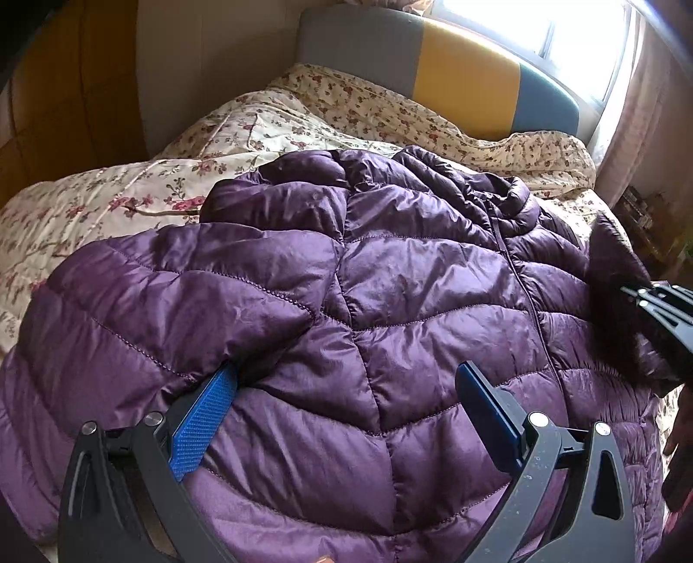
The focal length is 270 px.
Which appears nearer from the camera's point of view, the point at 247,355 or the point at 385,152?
the point at 247,355

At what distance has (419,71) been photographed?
592 mm

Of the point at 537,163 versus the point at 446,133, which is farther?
the point at 537,163

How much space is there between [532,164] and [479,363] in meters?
1.00

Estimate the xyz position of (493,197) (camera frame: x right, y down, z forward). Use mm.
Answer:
(172, -109, 265)

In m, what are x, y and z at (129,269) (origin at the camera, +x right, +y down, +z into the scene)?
(-0.114, -0.011, 0.106)

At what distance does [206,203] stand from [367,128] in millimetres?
714

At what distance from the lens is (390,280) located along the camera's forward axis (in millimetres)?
151

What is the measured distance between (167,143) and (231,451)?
5.247 feet

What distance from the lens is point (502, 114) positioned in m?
0.65

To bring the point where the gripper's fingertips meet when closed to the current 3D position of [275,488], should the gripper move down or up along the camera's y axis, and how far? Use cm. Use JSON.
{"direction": "down", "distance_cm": 3.7}

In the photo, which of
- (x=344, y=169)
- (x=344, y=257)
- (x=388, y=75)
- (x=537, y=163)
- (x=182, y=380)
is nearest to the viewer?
(x=182, y=380)

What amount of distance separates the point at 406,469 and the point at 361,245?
0.405ft

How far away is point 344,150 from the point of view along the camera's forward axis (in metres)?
0.20

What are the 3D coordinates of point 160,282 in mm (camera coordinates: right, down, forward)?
(-88, -4, 104)

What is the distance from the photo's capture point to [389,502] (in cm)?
7.9

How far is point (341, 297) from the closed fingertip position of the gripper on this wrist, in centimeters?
3.1

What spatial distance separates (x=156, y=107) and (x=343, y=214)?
153.2cm

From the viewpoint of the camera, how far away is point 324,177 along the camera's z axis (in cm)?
18.0

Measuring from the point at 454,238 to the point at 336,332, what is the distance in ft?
0.45

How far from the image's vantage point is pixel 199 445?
6.8 centimetres

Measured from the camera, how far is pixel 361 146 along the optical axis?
46.7 cm

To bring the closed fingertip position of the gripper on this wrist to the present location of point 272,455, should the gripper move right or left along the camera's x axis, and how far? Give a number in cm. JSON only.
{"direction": "left", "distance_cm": 2.7}

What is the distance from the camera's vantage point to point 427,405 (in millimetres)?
111

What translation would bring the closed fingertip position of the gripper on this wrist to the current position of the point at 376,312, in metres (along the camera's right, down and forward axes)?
(0.016, -0.024, 0.005)

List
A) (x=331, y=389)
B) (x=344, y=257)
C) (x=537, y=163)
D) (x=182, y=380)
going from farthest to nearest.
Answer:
(x=537, y=163) > (x=344, y=257) > (x=331, y=389) > (x=182, y=380)

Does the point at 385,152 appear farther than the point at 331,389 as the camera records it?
Yes
